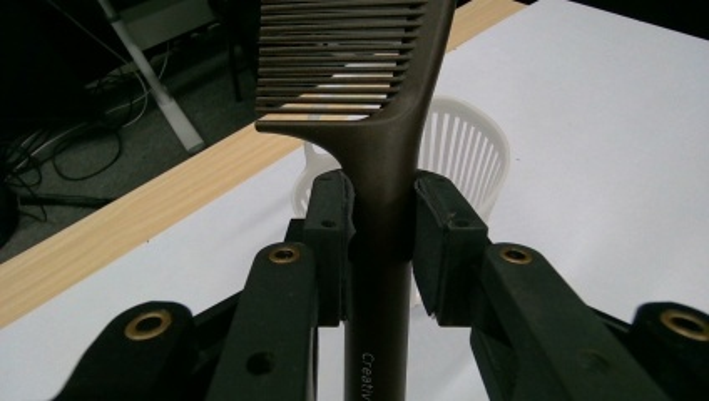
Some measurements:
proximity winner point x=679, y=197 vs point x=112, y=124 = Point x=679, y=197
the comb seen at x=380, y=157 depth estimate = 3.7 inches
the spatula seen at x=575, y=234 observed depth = No spatula visible
